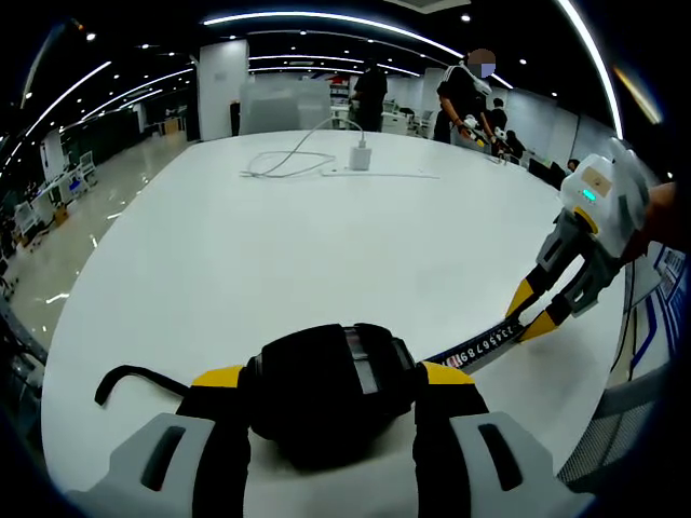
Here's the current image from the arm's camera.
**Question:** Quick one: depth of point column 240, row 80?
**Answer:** 324.1 cm

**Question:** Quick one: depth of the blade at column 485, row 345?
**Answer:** 15.6 cm

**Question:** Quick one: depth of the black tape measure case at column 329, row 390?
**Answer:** 7.1 cm

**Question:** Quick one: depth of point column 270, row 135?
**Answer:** 76.6 cm

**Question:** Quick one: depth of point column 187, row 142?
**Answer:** 368.9 cm

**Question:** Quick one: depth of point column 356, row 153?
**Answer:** 44.3 cm

